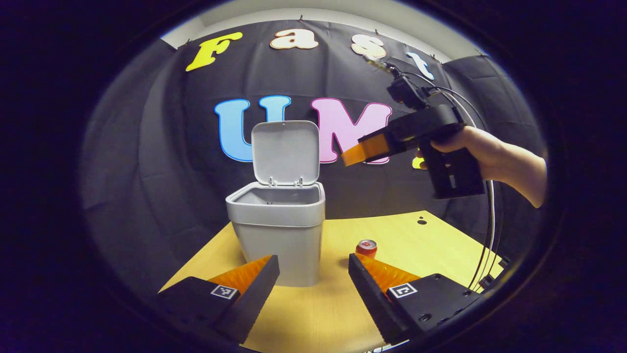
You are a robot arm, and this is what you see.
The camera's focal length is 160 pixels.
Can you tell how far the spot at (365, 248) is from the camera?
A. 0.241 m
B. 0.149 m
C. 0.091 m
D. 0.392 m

D.

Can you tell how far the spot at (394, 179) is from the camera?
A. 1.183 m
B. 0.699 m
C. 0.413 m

B.

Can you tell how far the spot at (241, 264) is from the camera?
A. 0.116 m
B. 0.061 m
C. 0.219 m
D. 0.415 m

D.

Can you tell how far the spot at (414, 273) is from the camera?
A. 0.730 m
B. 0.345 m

B.

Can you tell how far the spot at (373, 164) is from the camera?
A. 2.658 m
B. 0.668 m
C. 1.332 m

B.

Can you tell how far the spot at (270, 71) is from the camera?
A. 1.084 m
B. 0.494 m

B.

